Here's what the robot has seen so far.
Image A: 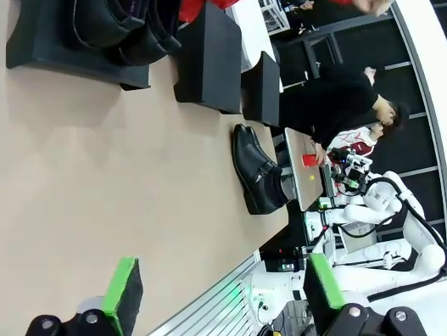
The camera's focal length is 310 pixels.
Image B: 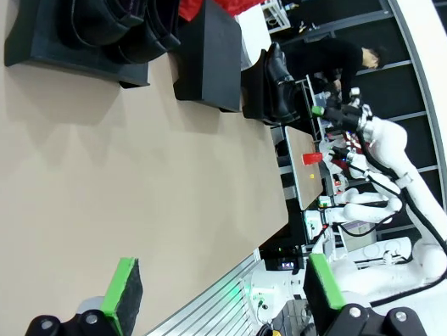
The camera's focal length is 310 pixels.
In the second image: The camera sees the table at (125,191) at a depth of 47.6 cm.
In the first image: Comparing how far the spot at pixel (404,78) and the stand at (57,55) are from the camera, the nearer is the stand at (57,55).
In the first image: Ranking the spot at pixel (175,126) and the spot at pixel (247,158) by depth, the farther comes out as the spot at pixel (247,158).
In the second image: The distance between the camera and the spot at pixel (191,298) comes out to 56.2 cm.
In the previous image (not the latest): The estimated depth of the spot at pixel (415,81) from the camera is 416.1 cm.
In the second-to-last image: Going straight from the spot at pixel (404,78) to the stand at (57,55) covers 517.8 cm.
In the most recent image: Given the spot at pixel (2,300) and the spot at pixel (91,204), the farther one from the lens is the spot at pixel (91,204).
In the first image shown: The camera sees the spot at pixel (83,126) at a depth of 42.1 cm.
